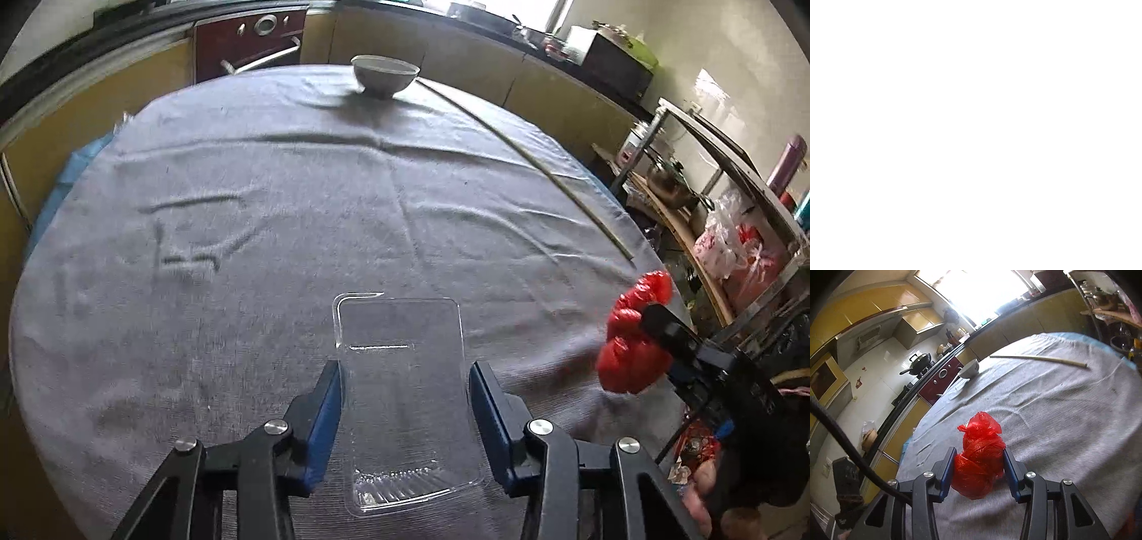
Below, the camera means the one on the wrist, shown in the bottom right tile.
From point 969,357 to the crumpled red plastic bag at 982,434 it is 137.7 centimetres.
When point 1003,491 and point 1028,412 are compared by distance to the camera, the closer is point 1003,491.
How much farther point 1032,357 is than the crumpled red plastic bag at 982,434 from the camera: 21.4 centimetres.
The distance separating point 1028,361 and point 924,319 is roughly 172.7 centimetres.
Point 1028,325 and point 1028,412 sit about 127.4 centimetres from each other.
